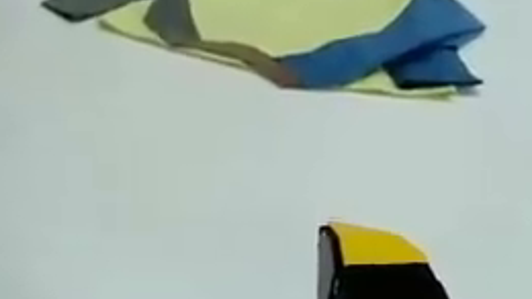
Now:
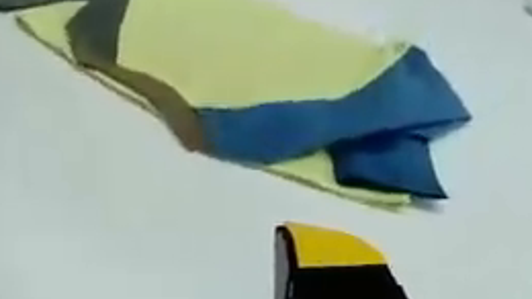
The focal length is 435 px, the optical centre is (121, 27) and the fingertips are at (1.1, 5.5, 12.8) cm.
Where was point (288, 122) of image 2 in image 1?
[349, 53]
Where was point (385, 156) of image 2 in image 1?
[428, 63]
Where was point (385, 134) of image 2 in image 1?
[423, 48]
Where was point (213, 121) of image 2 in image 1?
[293, 64]
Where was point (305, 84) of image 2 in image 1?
[352, 24]
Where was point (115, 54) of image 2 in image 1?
[197, 32]
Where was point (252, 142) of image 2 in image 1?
[327, 73]
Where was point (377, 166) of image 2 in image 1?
[423, 71]
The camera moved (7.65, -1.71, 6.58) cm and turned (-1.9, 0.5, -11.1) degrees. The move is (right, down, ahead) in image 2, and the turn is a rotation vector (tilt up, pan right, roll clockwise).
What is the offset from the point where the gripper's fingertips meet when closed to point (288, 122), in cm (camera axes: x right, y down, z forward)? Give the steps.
Match in image 1: (349, 53)
Lens distortion: too large to triangulate
Estimated depth ~ 28.9 cm
Right of the camera ~ 11.9 cm
Down from the camera ~ 6.7 cm
From the fingertips = (right, down, depth) - fingertips = (11.9, 6.7, 28.9) - (1.1, 5.5, 12.8) = (10.8, 1.2, 16.1) cm
Between the fingers? no
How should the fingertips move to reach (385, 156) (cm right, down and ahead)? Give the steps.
Match in image 1: (428, 63)
Lens distortion: large, but it has little effect on this depth
With the camera's turn undone = (428, 63) rotated by (1.9, -0.5, 11.1) degrees = (410, 106)
Shift in y = 106 - 156 = -50 px
Pixels from centre = 106 - 27 = 79 px
Depth = (focal length * move down - pixels from centre * move ahead) / shift = (435 * (-1.71) - 79 * 6.58) / (-50) = (-743.85 - 519.82) / (-50) = -1263.67 / (-50) = 25.3 cm
Right of the camera ~ 18.5 cm
Down from the camera ~ 8.9 cm
From the fingertips = (right, down, depth) - fingertips = (18.5, 8.9, 25.3) - (1.1, 5.5, 12.8) = (17.4, 3.4, 12.5) cm
Between the fingers? no
